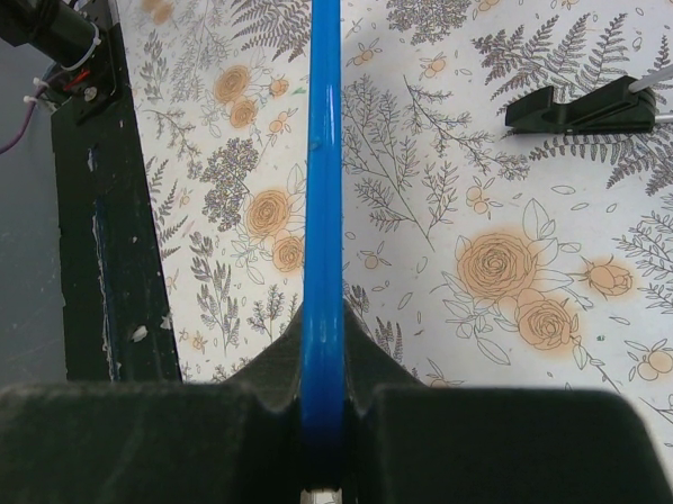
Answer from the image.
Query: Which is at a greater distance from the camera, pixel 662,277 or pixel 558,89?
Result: In terms of distance to the camera, between pixel 662,277 and pixel 558,89 the larger belongs to pixel 558,89.
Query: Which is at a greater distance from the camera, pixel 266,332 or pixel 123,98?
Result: In terms of distance to the camera, between pixel 266,332 and pixel 123,98 the larger belongs to pixel 123,98.
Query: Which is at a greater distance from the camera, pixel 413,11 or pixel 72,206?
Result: In terms of distance to the camera, between pixel 413,11 and pixel 72,206 the larger belongs to pixel 72,206.
